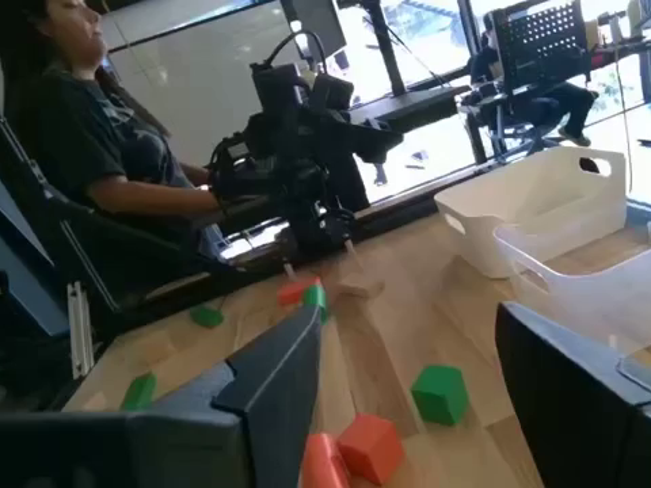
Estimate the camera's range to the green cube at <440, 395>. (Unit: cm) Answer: about 31.5 cm
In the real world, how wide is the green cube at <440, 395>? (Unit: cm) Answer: about 4.1 cm
